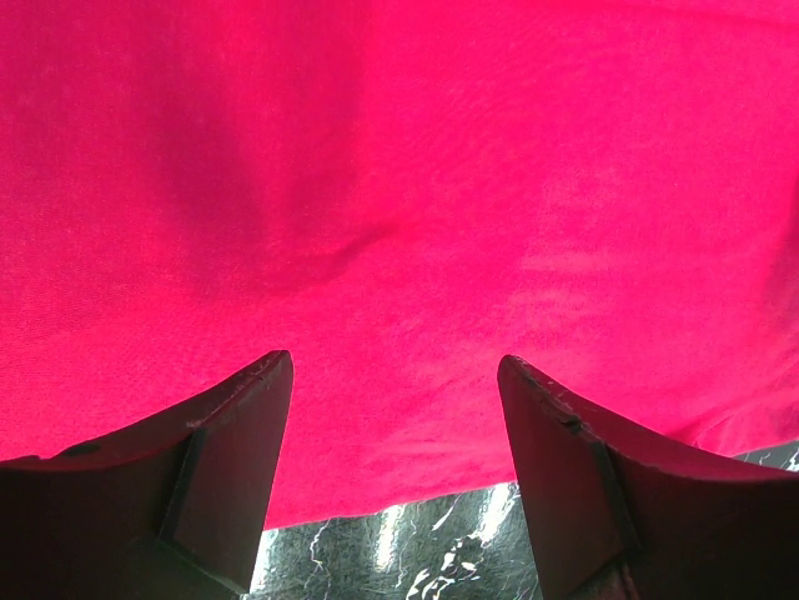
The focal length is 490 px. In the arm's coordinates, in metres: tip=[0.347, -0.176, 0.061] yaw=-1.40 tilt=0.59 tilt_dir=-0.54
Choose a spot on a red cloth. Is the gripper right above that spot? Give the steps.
Red cloth: pixel (403, 193)
Where the gripper would land: (348, 308)
Offset right in the picture ≈ 0.022 m
Offset up in the picture ≈ 0.043 m
Picture right, in the arm's axes = (cos(yaw), sin(yaw)) = (cos(-1.40), sin(-1.40)) = (0.170, -0.985)
Picture up, in the arm's axes = (-sin(yaw), cos(yaw)) = (0.985, 0.170)
Move = offset right × picture right + offset up × picture up = 0.022 × (0.170, -0.985) + 0.043 × (0.985, 0.170) = (0.046, -0.014) m
Goal = tip + move = (0.347, -0.176) + (0.046, -0.014) = (0.393, -0.190) m
Distance to move = √(0.046² + (-0.014)²) = 0.048 m
Lined up (within 0.02 m)? 0.048 ≥ 0.02, so no
